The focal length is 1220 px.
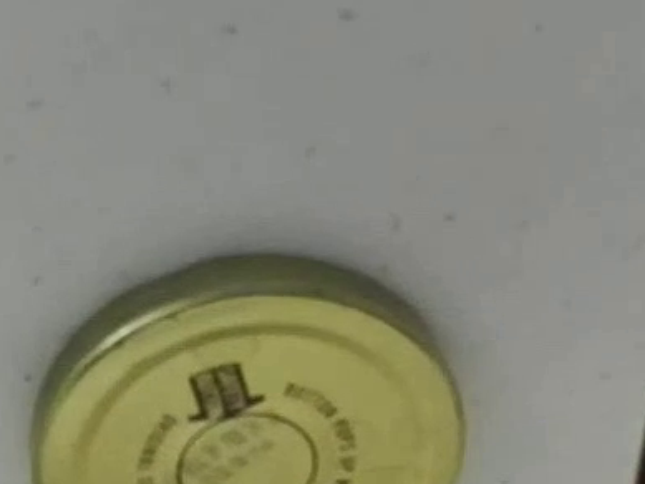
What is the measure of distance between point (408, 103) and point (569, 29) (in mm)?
23

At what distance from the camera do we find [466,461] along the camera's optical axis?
20.7 cm

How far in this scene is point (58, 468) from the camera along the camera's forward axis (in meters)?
0.180

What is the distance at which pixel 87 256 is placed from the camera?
0.172 metres

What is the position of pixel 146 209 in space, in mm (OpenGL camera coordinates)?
(-25, 5, -170)

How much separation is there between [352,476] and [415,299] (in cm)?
2.9

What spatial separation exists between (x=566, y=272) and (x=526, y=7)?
0.044m

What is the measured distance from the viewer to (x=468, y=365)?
0.647 ft

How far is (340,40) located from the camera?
6.45 inches

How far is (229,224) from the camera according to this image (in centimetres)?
17.5

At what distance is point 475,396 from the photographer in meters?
0.201

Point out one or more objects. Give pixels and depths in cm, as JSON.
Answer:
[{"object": "lid", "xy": [249, 464], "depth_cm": 18.6}]

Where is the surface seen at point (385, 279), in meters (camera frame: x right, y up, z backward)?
(0.009, -0.006, -0.185)

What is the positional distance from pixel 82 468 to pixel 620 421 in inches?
3.50

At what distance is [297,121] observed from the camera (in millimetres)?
169
